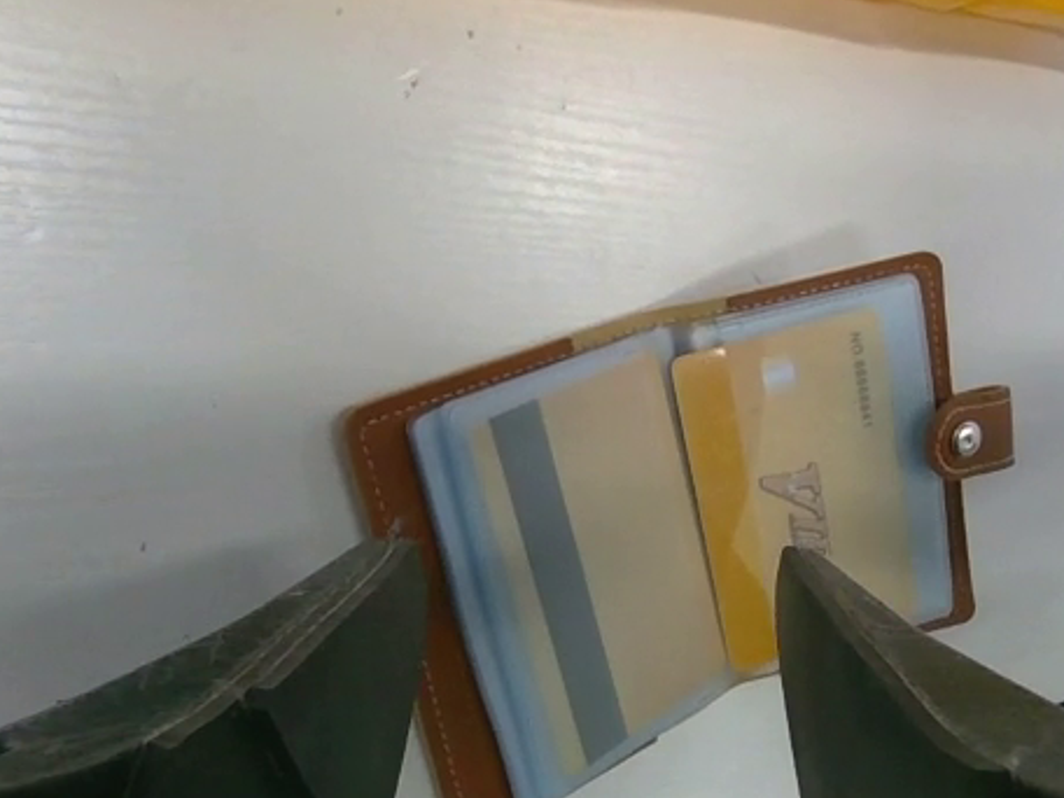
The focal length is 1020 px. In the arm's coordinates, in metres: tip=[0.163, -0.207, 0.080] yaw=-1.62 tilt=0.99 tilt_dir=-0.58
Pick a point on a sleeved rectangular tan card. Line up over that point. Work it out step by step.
Sleeved rectangular tan card: at (761, 425)
Going straight down, the gripper lands at: (398, 509)
Gap right in the image ≈ 0.092 m
Gap up in the image ≈ 0.015 m
Image right, in the arm's axes = (cos(yaw), sin(yaw)) = (cos(-1.62), sin(-1.62)) = (-0.049, -0.999)
Image up, in the arm's axes = (-sin(yaw), cos(yaw)) = (0.999, -0.049)
Move = gap right * image right + gap up * image up = 0.092 * (-0.049, -0.999) + 0.015 * (0.999, -0.049) = (0.010, -0.093) m
Target = tip + move = (0.163, -0.207) + (0.010, -0.093) = (0.173, -0.300) m
Distance to move = sqrt(0.010^2 + (-0.093)^2) = 0.094 m
Lined up before moving (within 0.02 m)? 0.094 >= 0.02, so no
